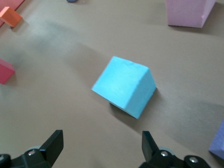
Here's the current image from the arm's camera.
**How much do I need to move up or down, in my own frame, to center the gripper on the block at 124,86? Report lengths in inches. No need to be exact. Answer in JSON. Positive means up.**
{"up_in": 2}

**Where's the block at 124,86 relative to the claw, left or right? Answer in JSON.**
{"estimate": "right"}

**What distance is the block at 124,86 from the camera at? Report lengths in inches. No need to be exact. Answer in JSON.**
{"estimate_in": 7}

